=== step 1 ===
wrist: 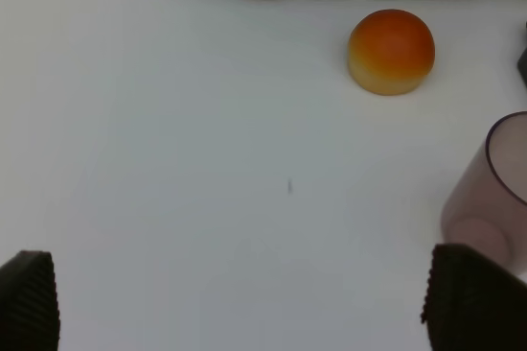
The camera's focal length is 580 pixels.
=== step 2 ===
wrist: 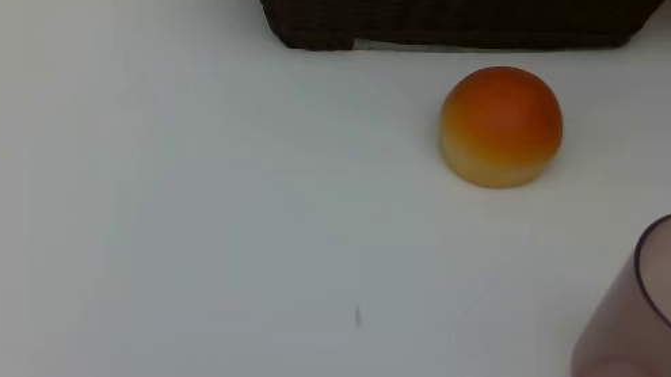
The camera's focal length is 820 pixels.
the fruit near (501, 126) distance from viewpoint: 44.0 centimeters
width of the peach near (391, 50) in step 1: 6.5 centimeters
